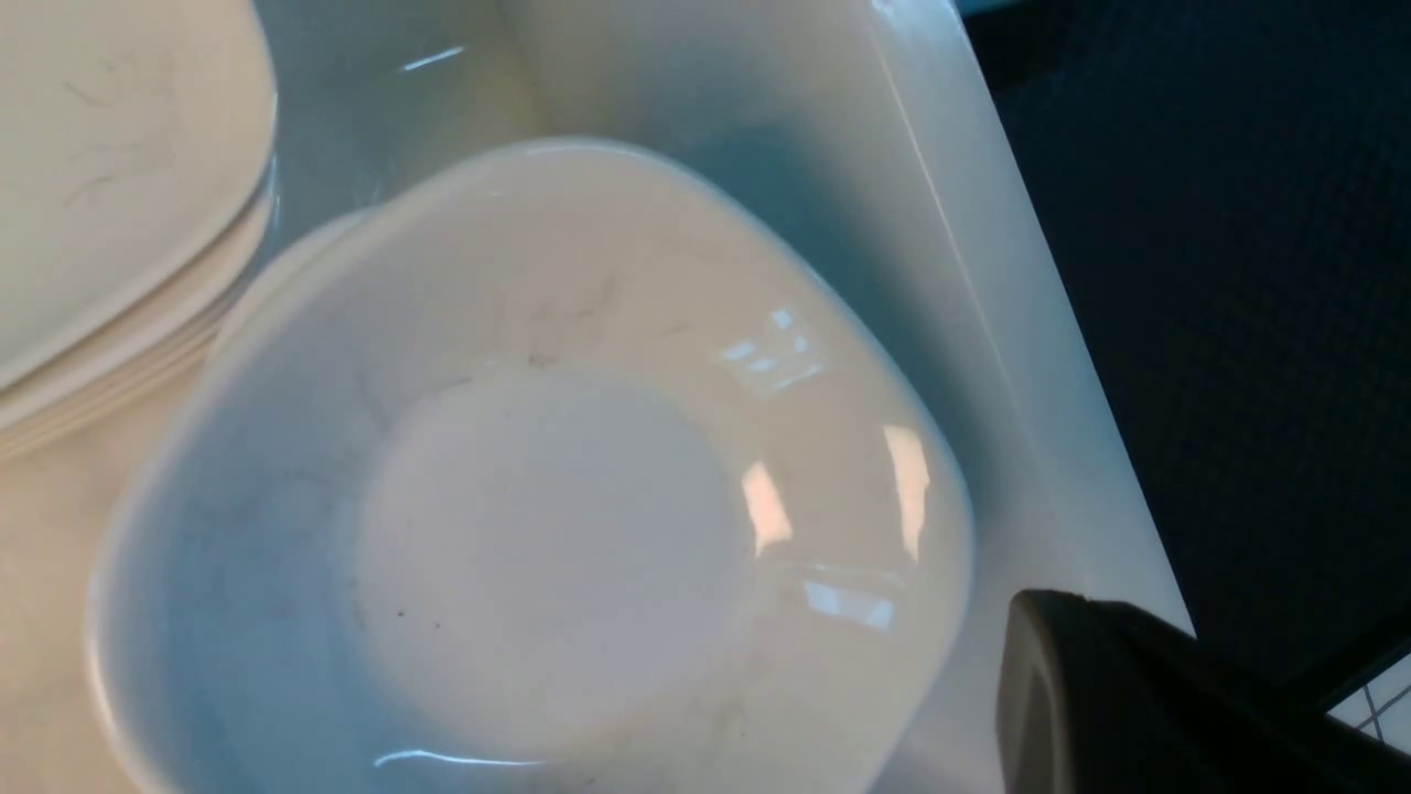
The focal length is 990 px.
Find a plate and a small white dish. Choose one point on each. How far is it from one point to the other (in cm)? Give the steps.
Plate: at (135, 75), depth ≈ 19.9 cm
Small white dish: at (541, 544), depth ≈ 17.9 cm
Offset in the image plane ≈ 12.4 cm
Depth offset = 19.9 − 17.9 = 2.0 cm
Distance = √(offset in the image plane² + depth offset²) = √(12.4² + 2.0²) = 12.6 cm
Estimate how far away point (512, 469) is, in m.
0.18
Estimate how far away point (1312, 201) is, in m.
0.38
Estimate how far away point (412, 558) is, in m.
0.17
